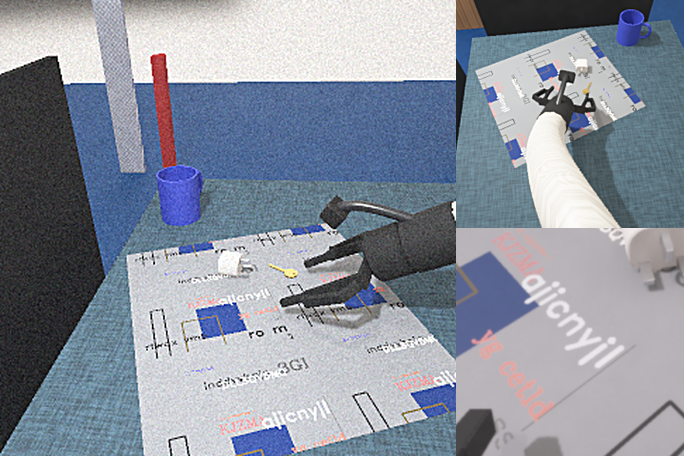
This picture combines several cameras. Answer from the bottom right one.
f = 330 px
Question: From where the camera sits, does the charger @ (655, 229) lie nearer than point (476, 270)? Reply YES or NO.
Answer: YES

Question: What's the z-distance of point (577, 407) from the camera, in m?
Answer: 0.151m

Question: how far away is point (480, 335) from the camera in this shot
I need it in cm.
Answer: 18.6cm

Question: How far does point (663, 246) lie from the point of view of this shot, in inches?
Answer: 6.3in

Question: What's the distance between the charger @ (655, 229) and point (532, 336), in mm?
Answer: 85mm

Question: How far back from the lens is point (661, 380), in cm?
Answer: 14.8cm

